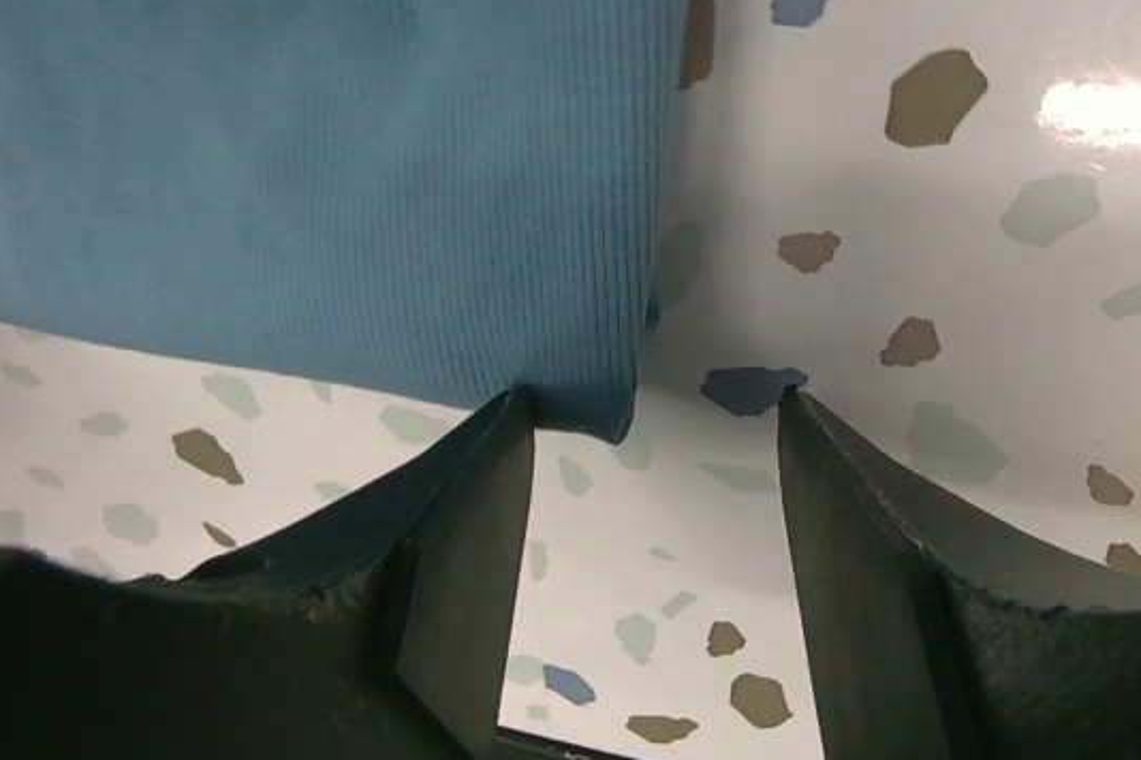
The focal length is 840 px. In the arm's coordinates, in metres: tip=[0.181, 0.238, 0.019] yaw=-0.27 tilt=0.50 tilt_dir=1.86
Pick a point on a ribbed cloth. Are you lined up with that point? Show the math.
Ribbed cloth: at (319, 54)
Where the gripper would land: (673, 377)
Error right in the image: about -0.062 m
Error up in the image: about 0.059 m
Image right, in the arm's axes = (cos(yaw), sin(yaw)) = (cos(-0.27), sin(-0.27)) = (0.964, -0.267)
Image up, in the arm's axes = (-sin(yaw), cos(yaw)) = (0.267, 0.964)
Move = error right * image right + error up * image up = -0.062 * (0.964, -0.267) + 0.059 * (0.267, 0.964) = (-0.044, 0.073) m
Target = tip + move = (0.181, 0.238) + (-0.044, 0.073) = (0.137, 0.311) m
Length of the move = sqrt((-0.044)^2 + 0.073^2) = 0.085 m
Lined up (within 0.02 m)? 0.085 >= 0.02, so no
